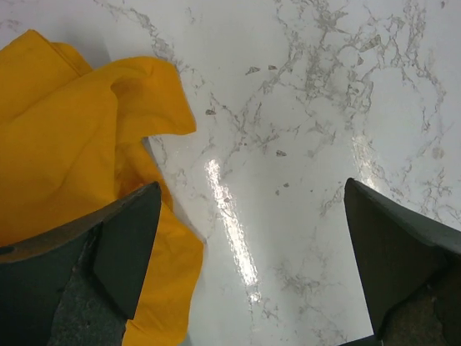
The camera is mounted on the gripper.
**Sideways move to line up with the cloth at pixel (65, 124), please.**
The lateral shift required before the jaws line up with the cloth is 148 mm to the left.

**Distance from the jaw tips to the cloth along the approach axis?**
The forward offset of the cloth from the gripper's fingertips along the approach axis is 97 mm.

